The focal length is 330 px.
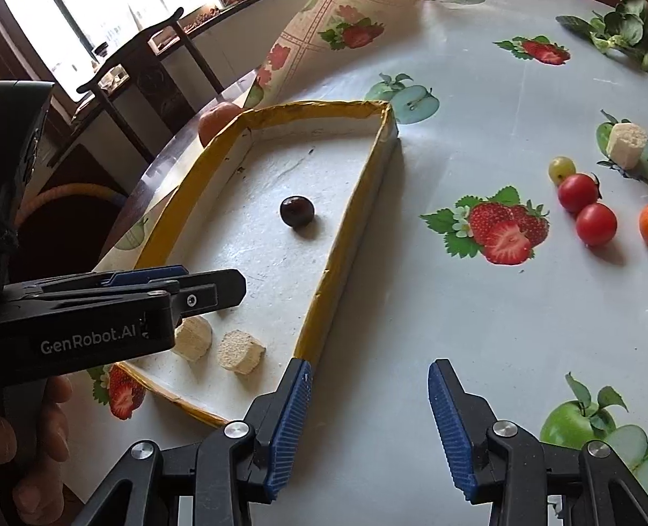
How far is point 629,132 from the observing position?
0.552 feet

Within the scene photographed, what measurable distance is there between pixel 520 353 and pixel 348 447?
0.114m

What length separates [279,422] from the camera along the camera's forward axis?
0.081 metres

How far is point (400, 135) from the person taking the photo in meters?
0.301

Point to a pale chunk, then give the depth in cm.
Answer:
(625, 137), 16.9 cm

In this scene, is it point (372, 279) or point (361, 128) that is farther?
point (361, 128)

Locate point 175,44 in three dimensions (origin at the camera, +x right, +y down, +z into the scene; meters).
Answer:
(-0.565, -0.789, 0.913)

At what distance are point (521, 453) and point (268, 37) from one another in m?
1.477

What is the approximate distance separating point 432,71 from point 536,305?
28.6cm

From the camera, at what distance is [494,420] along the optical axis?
0.073 metres

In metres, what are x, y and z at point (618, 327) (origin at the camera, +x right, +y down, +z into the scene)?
(0.179, 0.037, 0.139)

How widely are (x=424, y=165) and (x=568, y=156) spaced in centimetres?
13.3

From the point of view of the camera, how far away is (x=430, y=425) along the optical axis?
0.158 metres

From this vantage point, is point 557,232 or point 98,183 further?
point 98,183

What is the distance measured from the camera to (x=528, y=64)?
26.5 centimetres

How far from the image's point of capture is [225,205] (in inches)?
13.19

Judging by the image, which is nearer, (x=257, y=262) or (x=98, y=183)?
(x=257, y=262)

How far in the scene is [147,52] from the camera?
33.69 inches
